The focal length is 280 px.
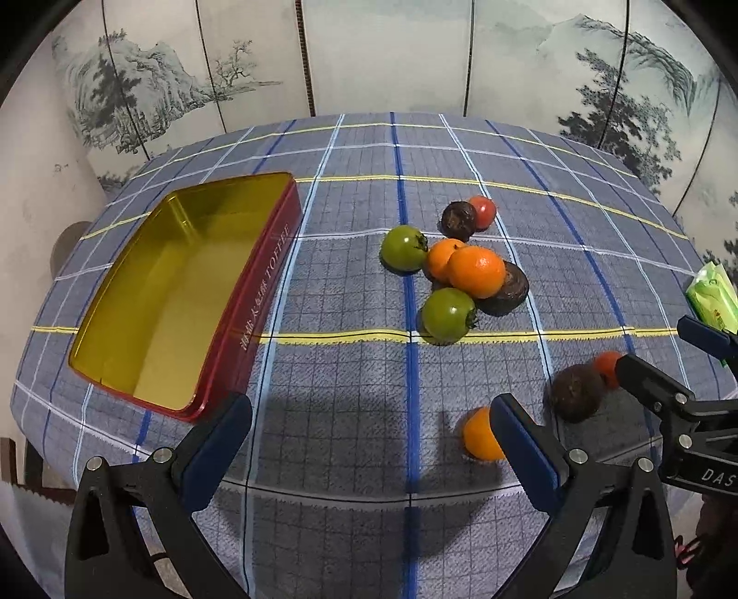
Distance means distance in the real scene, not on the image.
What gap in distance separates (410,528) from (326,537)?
4.9 cm

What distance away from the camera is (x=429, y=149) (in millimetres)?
370

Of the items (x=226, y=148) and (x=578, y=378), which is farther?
(x=226, y=148)

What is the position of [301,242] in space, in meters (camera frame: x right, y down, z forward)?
(-0.065, -0.066, 0.257)

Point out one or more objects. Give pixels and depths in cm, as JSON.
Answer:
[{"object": "red toffee tin", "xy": [258, 295], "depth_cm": 19.4}]

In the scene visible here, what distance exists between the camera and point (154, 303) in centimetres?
22.5

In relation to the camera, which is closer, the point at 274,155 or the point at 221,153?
the point at 274,155

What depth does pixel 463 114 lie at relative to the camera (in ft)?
2.379

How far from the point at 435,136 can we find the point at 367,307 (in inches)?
14.51

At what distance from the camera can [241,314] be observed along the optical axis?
0.170 meters

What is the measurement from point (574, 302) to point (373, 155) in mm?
315

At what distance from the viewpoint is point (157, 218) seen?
248mm

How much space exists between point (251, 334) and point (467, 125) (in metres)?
0.543

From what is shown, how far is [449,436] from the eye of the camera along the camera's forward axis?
0.513ft

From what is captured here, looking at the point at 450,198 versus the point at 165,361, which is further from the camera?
the point at 450,198

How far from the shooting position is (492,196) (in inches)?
11.65

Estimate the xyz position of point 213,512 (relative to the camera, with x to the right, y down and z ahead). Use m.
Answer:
(-0.101, 0.129, 0.127)

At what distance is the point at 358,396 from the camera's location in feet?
0.569
